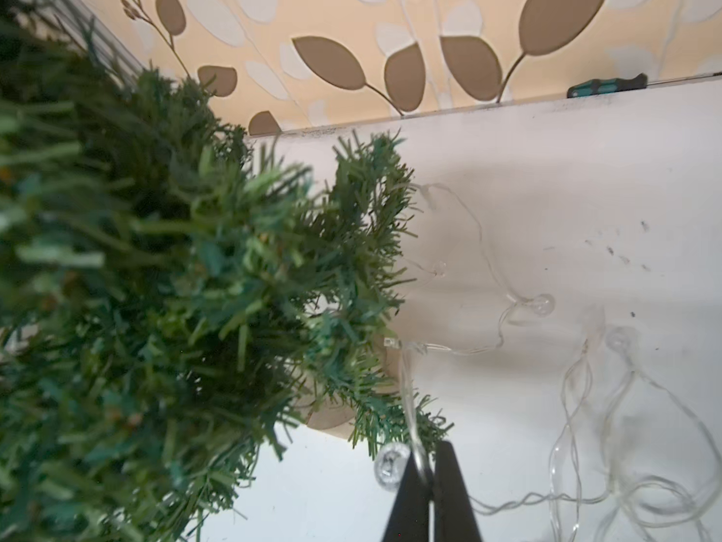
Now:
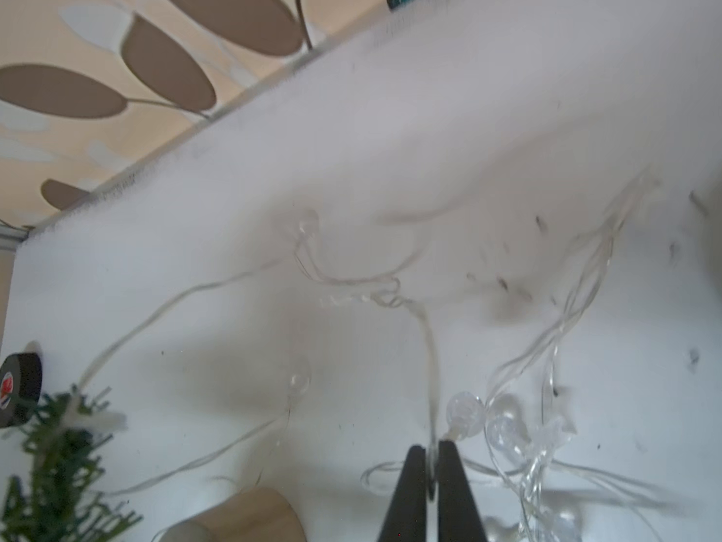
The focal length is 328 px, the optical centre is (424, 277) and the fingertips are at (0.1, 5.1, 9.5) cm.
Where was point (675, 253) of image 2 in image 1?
out of view
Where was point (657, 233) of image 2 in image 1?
[719, 247]
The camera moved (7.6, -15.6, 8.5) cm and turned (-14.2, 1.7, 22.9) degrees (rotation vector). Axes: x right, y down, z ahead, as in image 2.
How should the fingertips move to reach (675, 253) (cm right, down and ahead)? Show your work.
In image 1: out of view, so can't triangulate
Depth: about 15.8 cm
Right of the camera = (x - centre x) * depth / focal length = (675 - 424) * 15.8 / 328 = 12.1 cm
Down from the camera = (y - centre y) * depth / focal length = (253 - 277) * 15.8 / 328 = -1.2 cm
Offset = (right, down, depth) - fingertips = (12.1, -1.2, 15.8) - (0.1, 5.1, 9.5) = (12.0, -6.3, 6.3) cm
Would the fingertips close on that exact spot? no
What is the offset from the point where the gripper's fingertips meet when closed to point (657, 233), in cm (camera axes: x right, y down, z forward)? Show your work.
In image 1: (719, 247)
Lens distortion: small
Corrected for the turn = (719, 247) rotated by (14.2, -1.7, -22.9) degrees = (677, 43)
Disparity in y = 43 - 233 = -190 px
Pixels from centre = 43 - 277 = -234 px
Depth = (focal length * move down - pixels from centre * move ahead) / disparity = (328 * (-15.6) - (-234) * 8.5) / (-190) = (-5116.8 - (-1989)) / (-190) = -3127.8 / (-190) = 16.5 cm
Right of the camera = (x - centre x) * depth / focal length = (657 - 424) * 16.5 / 328 = 11.7 cm
Down from the camera = (y - centre y) * depth / focal length = (233 - 277) * 16.5 / 328 = -2.2 cm
Offset = (right, down, depth) - fingertips = (11.7, -2.2, 16.5) - (0.1, 5.1, 9.5) = (11.6, -7.3, 7.0) cm
Would the fingertips close on that exact spot? no
